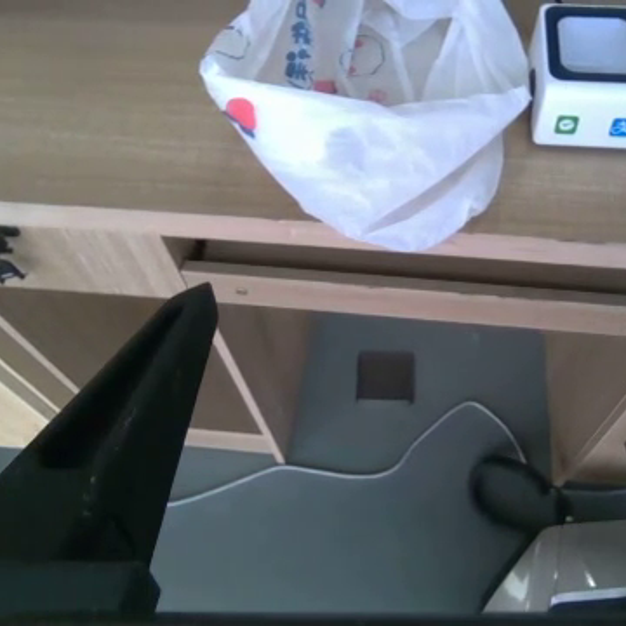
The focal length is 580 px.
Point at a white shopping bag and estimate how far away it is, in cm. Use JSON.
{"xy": [395, 89], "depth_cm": 54.6}
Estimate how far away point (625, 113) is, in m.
0.472
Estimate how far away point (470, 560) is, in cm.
99.4
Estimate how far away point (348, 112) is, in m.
0.393
